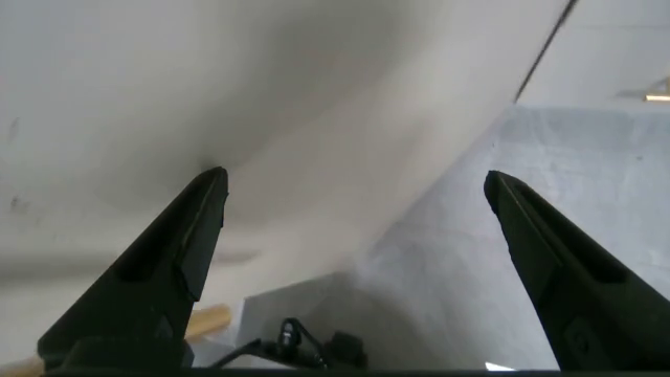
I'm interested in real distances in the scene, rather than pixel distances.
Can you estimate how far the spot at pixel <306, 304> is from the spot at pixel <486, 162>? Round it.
19in.

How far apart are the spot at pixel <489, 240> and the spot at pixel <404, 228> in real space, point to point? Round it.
6in.

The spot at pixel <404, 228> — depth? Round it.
28in.

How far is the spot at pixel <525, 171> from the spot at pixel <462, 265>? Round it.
9in.

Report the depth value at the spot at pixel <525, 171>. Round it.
26in.

